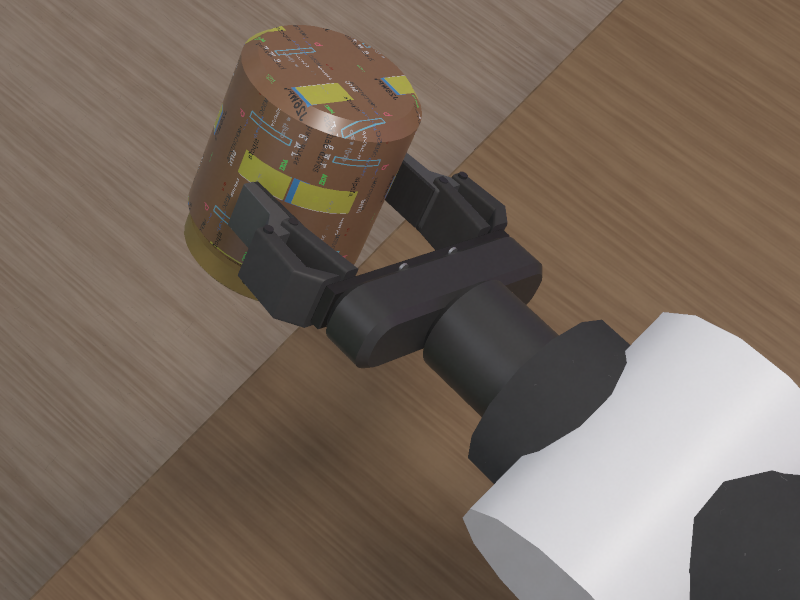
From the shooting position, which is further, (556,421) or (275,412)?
(275,412)

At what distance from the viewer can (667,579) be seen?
62.4 centimetres

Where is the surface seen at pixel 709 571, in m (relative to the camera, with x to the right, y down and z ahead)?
(0.117, 0.102, 0.622)

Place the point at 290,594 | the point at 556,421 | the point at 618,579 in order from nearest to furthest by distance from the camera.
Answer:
the point at 618,579 < the point at 556,421 < the point at 290,594

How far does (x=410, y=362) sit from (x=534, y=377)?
0.306 meters

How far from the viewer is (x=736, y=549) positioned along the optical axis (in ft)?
2.028

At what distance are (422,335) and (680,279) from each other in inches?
12.24

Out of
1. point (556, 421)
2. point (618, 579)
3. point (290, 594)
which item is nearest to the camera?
point (618, 579)

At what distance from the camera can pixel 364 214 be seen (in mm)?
759

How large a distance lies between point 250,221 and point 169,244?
1.141 m

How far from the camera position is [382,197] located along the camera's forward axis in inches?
30.09

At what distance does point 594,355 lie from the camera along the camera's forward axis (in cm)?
67.7

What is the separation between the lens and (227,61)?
1955 mm

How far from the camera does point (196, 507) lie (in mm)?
944

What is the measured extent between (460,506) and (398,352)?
24.4cm

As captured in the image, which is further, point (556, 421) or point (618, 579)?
point (556, 421)

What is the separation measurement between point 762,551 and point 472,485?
0.337 m

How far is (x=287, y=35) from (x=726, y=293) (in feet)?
1.148

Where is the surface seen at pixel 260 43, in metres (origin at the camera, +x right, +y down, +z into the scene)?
(-0.063, -0.115, 0.741)

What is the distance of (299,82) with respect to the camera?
728mm

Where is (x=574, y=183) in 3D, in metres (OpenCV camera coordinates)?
(0.107, -0.072, 1.017)

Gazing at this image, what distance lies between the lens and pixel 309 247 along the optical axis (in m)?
0.709
